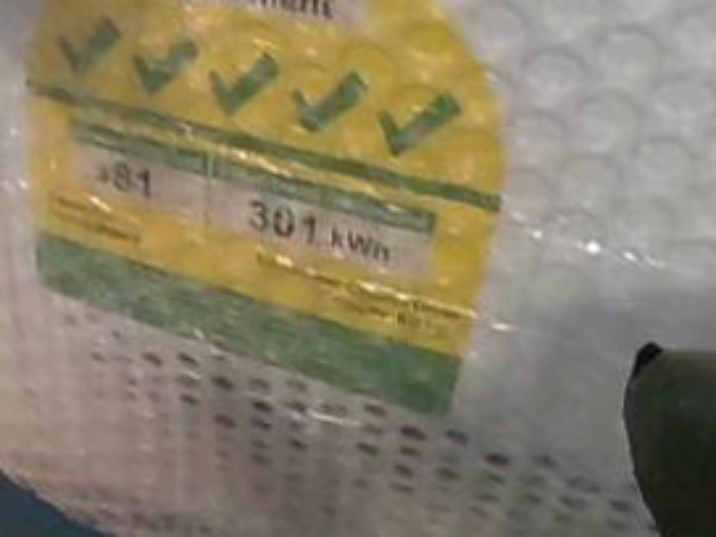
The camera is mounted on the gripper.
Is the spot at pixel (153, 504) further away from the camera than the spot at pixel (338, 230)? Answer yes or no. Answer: yes
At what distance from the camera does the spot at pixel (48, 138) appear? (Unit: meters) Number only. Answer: 0.186
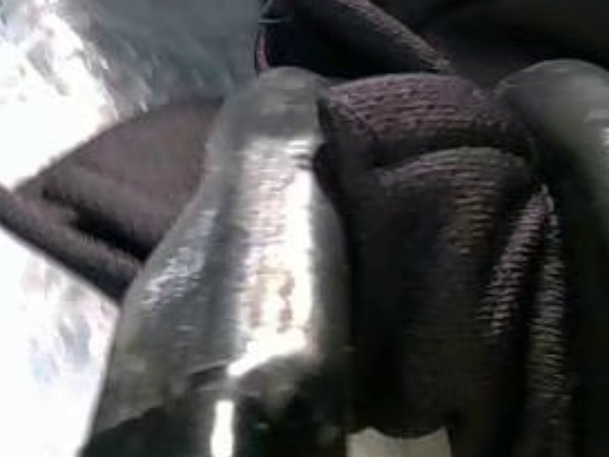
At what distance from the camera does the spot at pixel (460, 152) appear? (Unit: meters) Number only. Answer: 0.078
